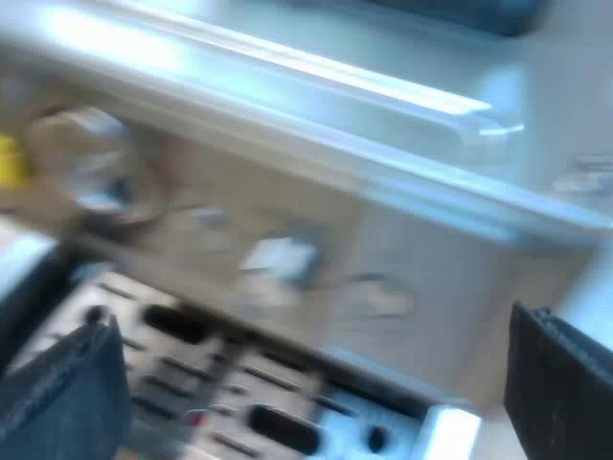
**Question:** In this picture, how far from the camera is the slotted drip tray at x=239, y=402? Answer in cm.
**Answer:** 38cm

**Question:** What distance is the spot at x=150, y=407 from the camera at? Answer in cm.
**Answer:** 38cm

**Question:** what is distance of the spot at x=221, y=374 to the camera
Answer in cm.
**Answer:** 40cm

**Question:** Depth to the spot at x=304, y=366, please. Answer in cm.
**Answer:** 40cm

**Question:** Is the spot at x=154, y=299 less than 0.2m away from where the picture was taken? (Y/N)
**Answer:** N

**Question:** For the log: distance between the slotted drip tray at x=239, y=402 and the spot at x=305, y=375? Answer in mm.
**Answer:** 47mm

